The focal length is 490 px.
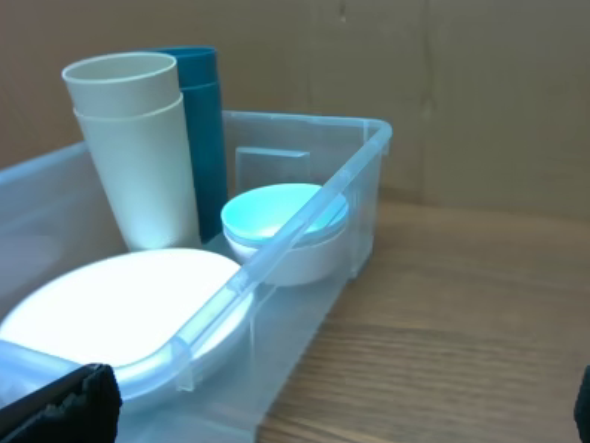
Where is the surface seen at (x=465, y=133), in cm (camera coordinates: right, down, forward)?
(20.8, -10.7, 56.8)

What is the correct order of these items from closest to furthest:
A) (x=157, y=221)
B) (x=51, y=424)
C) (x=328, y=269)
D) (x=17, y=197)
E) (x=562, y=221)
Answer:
(x=51, y=424) < (x=328, y=269) < (x=17, y=197) < (x=157, y=221) < (x=562, y=221)

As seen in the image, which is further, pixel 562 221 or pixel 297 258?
pixel 562 221

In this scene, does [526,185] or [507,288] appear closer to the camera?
[507,288]

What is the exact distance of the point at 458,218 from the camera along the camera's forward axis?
58.4 cm

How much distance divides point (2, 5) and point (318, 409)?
761mm

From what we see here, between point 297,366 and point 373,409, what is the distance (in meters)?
0.07

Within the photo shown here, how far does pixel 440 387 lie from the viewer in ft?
1.12

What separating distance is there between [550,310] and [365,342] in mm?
169

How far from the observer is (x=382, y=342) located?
39.1cm

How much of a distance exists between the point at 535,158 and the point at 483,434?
1.196 ft

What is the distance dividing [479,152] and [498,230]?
0.322 ft

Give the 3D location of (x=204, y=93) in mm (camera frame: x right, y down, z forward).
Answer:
(-88, -128, 491)

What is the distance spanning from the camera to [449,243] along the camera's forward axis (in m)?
0.53

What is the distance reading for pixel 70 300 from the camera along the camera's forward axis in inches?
15.87

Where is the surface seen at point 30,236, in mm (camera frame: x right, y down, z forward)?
(-223, 13, 433)

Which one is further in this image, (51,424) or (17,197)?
(17,197)

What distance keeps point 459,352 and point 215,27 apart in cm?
49.8

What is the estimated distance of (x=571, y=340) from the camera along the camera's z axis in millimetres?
371

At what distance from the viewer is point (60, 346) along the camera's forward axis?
35.9 cm

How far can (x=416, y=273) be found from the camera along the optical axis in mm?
478

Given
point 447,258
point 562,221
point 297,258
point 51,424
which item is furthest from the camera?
point 562,221

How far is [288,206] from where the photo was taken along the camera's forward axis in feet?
1.57
